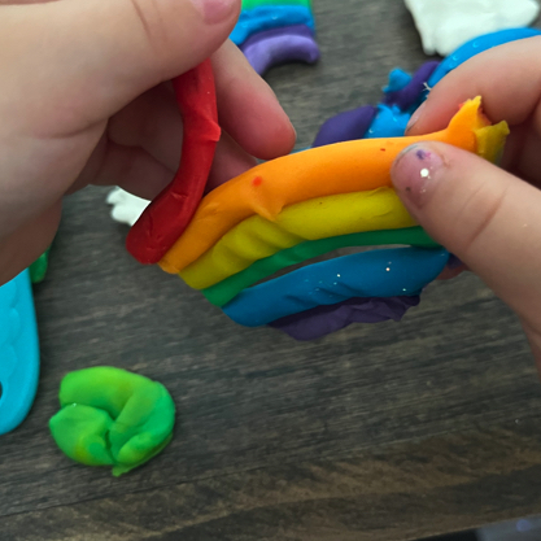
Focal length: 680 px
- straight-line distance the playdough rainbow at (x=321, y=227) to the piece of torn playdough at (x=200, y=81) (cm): 3.6
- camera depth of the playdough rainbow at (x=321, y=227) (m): 0.127
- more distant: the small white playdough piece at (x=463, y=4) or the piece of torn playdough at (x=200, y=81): small white playdough piece
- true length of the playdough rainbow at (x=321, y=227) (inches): 2.6
